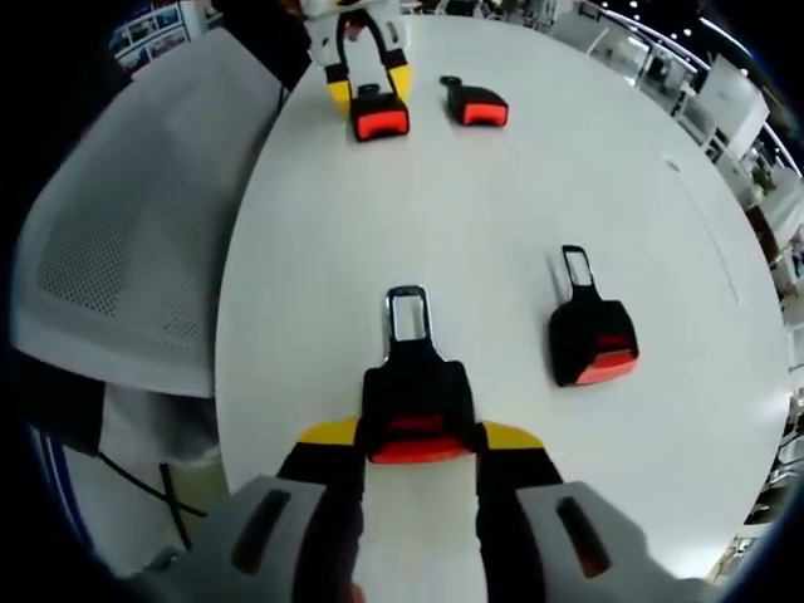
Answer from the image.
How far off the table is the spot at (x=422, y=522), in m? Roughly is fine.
0.00 m

